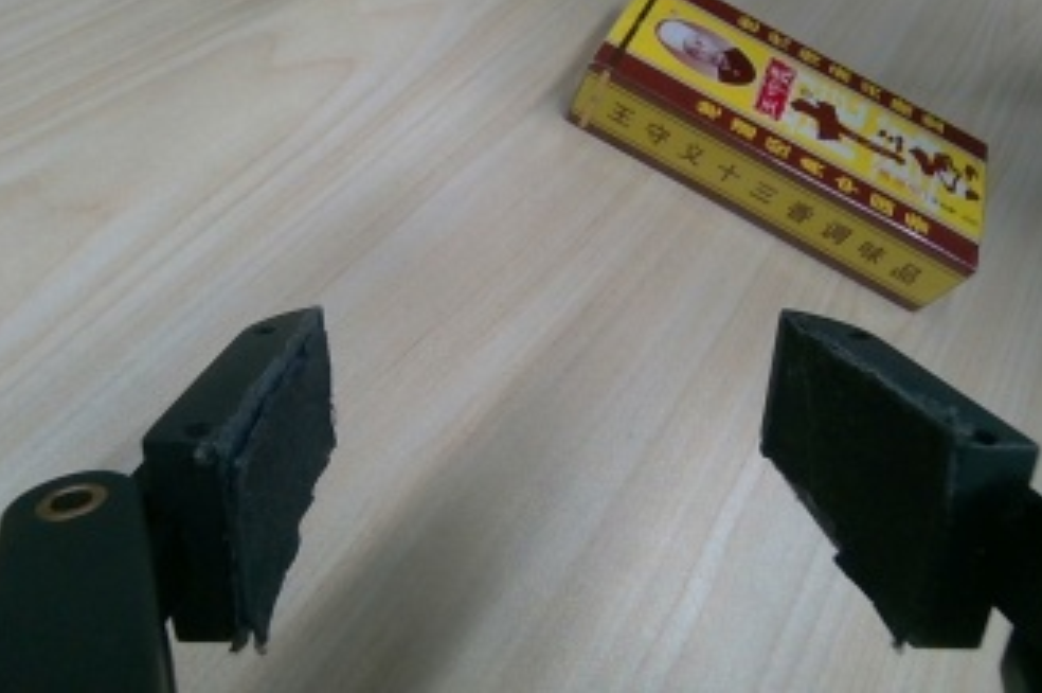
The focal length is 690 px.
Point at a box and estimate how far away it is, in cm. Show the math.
Pixel: (710, 96)
Endpoints: (608, 37), (978, 242)
Size in pixels = √((978 - 608)² + (242 - 37)²) = 423 px
Real size ≈ 11.6 cm
Depth = focal length · real size / size in pixels = 690 · 11.6 / 423 = 18.9 cm
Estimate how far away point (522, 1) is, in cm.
23.1
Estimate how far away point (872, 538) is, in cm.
7.8
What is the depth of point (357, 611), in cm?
13.2
